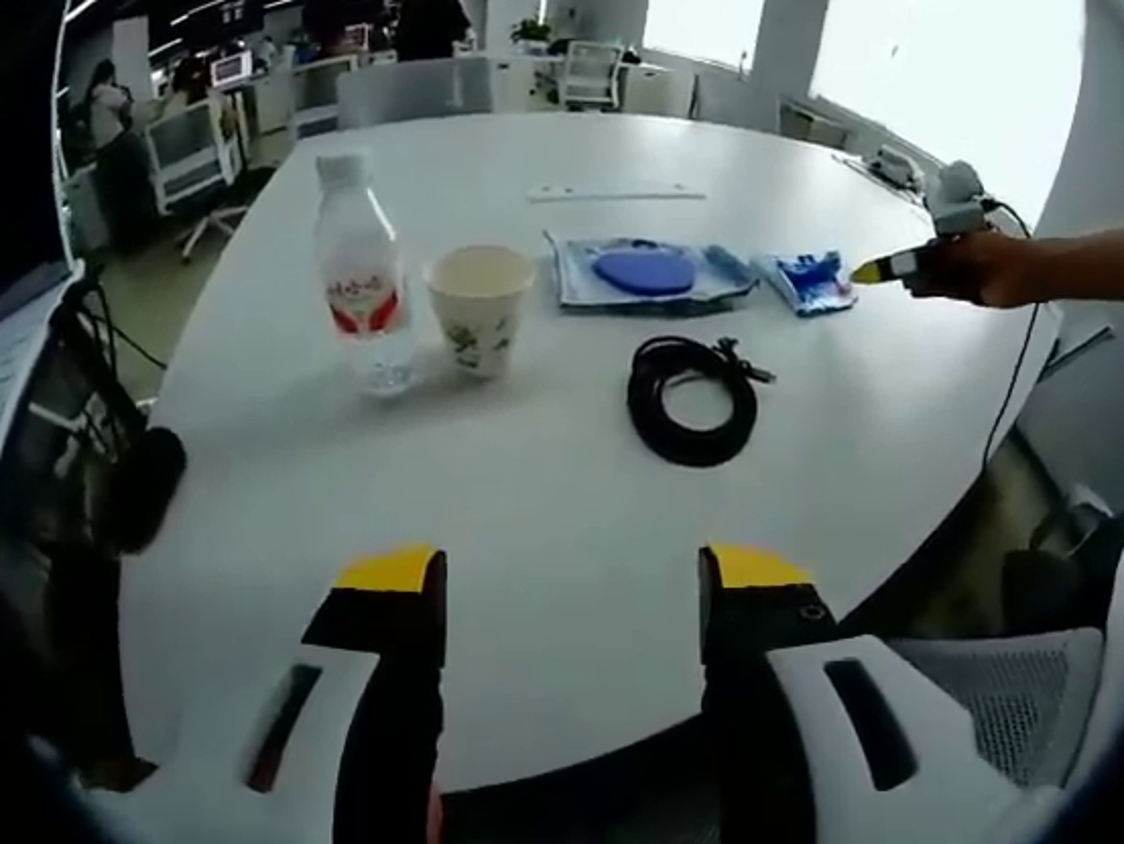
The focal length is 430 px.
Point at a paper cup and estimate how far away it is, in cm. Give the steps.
Pixel: (486, 271)
Opposite edges: (453, 360), (489, 247)
Apparent size = √((489 - 453)² + (360 - 247)²) = 119 px
Physical size ≈ 8.5 cm
Distance from the camera = focal length × physical size / apparent size = 430 × 8.5 / 119 = 30.7 cm
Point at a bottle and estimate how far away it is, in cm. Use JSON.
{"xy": [360, 261], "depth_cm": 21.7}
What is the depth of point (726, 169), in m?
0.79
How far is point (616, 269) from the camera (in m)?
0.42
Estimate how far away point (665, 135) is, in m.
0.94
